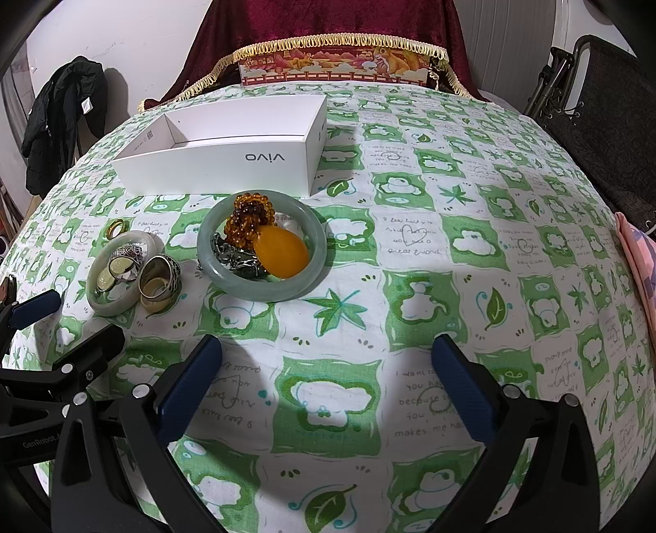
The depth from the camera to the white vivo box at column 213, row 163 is 154 millimeters.
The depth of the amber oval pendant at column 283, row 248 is 124 millimeters.
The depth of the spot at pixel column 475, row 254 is 141 millimeters.
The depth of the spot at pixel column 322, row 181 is 183 millimeters.
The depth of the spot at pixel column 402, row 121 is 254 millimeters.
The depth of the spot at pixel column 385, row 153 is 207 millimeters.
